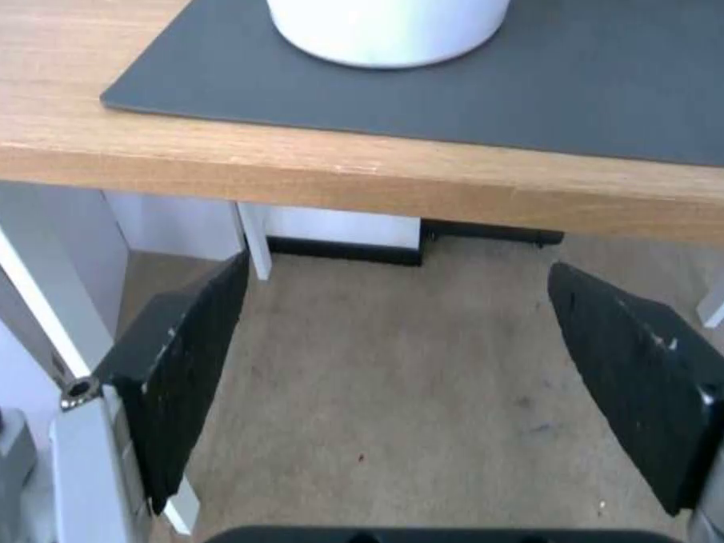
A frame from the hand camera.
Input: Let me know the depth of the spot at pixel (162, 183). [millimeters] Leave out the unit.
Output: 259
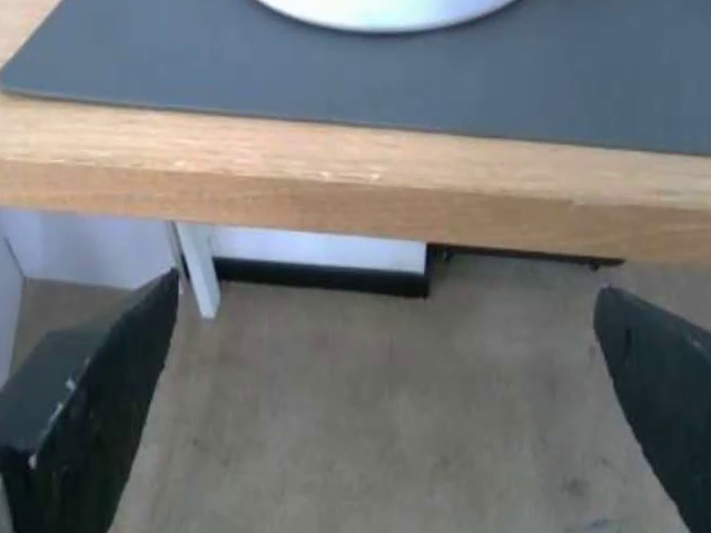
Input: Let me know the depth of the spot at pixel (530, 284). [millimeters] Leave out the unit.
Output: 1239
